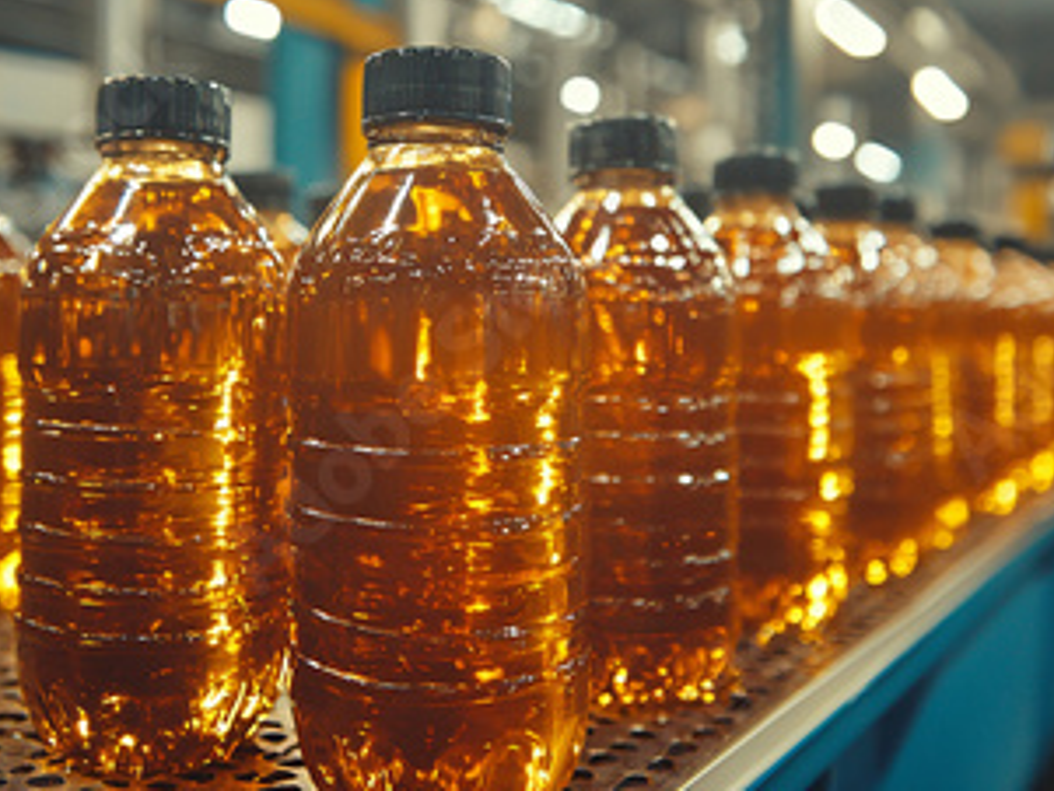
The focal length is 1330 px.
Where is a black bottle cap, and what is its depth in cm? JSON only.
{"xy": [439, 85], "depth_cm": 33.3}
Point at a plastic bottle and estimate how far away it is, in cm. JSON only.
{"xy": [152, 449], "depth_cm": 36.5}
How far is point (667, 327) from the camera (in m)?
0.442
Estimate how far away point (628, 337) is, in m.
0.440
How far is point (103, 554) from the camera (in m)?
0.356
